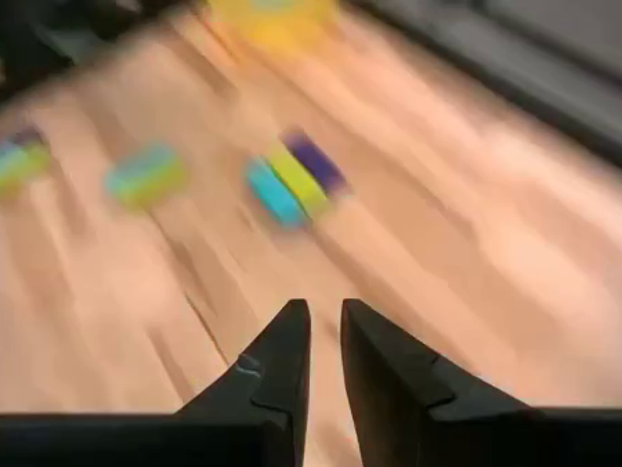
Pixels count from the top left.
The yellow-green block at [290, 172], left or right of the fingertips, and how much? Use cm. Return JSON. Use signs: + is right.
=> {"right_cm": -1.2}
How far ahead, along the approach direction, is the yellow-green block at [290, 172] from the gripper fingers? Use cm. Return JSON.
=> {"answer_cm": 32.5}
